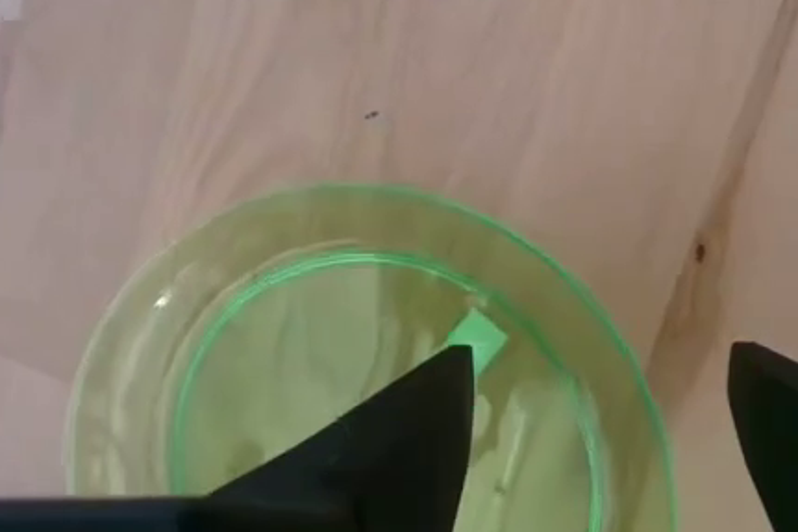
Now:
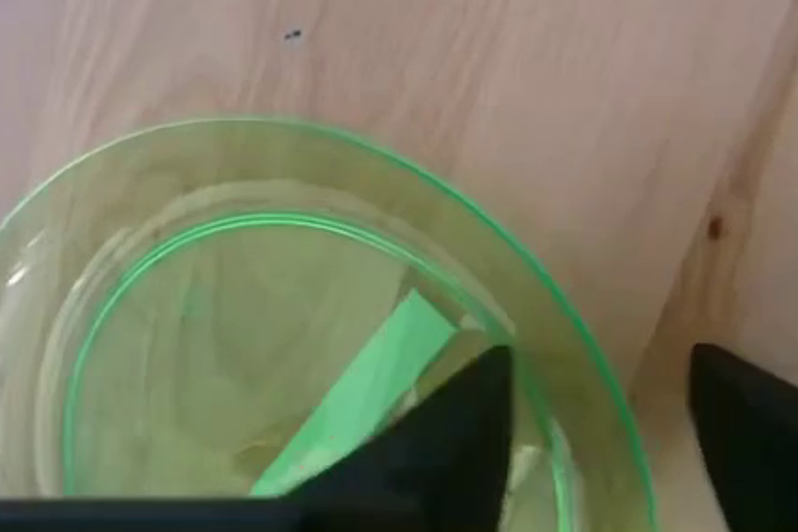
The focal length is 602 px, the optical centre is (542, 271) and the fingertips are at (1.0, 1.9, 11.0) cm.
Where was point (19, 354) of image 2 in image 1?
[148, 376]
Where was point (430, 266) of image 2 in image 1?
[486, 289]
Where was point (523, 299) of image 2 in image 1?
[561, 311]
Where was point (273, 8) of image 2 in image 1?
[353, 94]
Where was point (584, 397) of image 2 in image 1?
[610, 378]
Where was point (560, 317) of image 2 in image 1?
[592, 320]
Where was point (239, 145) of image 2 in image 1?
[326, 206]
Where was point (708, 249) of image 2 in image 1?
[695, 268]
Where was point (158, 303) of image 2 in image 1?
[257, 328]
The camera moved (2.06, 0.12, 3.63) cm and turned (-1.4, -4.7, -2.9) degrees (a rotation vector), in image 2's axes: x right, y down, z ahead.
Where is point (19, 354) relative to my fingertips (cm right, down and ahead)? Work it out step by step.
In image 1: (148, 376)
Lens distortion: small
Corrected for the turn = (148, 376) rotated by (1.4, 4.7, 2.9) degrees = (212, 338)
Parallax in x = 212 − 19 = 193 px
Pixels from centre = 212 − 542 = -330 px
Depth = (focal length × move right − pixels from centre × move ahead) ÷ parallax = (602 × 2.06 − (-330) × 3.63) ÷ 193 = (1240.12 − (-1197.9)) ÷ 193 = 2438.02 ÷ 193 = 12.6 cm
Right of the camera ≈ -11.1 cm
Down from the camera ≈ 1.8 cm
From the fingertips = (right, down, depth) − fingertips = (-11.1, 1.8, 12.6) − (1.0, 1.9, 11.0) = (-12.1, -0.1, 1.6) cm
Is that point where the fingertips would close? no
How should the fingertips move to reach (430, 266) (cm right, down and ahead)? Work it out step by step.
In image 1: (486, 289)
Lens distortion: small
Corrected for the turn = (486, 289) rotated by (1.4, 4.7, 2.9) degrees = (535, 273)
Parallax in x = 535 − 430 = 105 px
Pixels from centre = 535 − 542 = -7 px
Depth = (focal length × move right − pixels from centre × move ahead) ÷ parallax = (602 × 2.06 − (-7) × 3.63) ÷ 105 = (1240.12 − (-25.41)) ÷ 105 = 1265.53 ÷ 105 = 12.1 cm
Right of the camera = (x − centre x) × depth ÷ focal length = (430 − 542) × 12.1 ÷ 602 = -2.3 cm
Down from the camera = (y − centre y) × depth ÷ focal length = (266 − 271) × 12.1 ÷ 602 = -0.1 cm
From the fingertips = (right, down, depth) − fingertips = (-2.3, -0.1, 12.1) − (1.0, 1.9, 11.0) = (-3.3, -2.0, 1.1) cm
Is that point where the fingertips would close? no
